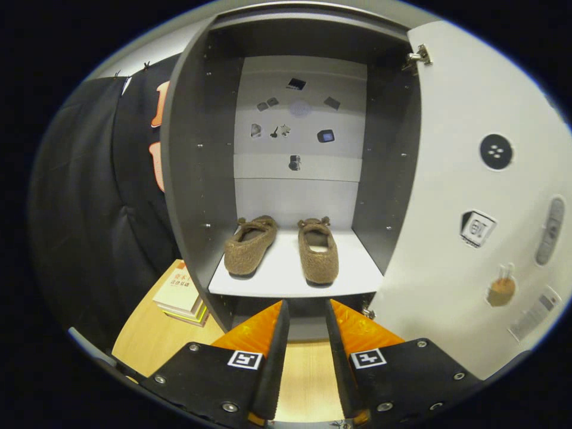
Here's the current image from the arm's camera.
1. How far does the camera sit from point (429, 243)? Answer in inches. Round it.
8
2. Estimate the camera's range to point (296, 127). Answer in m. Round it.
0.46
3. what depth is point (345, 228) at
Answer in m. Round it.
0.57
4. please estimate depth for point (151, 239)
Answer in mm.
953
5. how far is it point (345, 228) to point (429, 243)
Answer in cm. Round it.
37
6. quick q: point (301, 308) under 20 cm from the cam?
No.
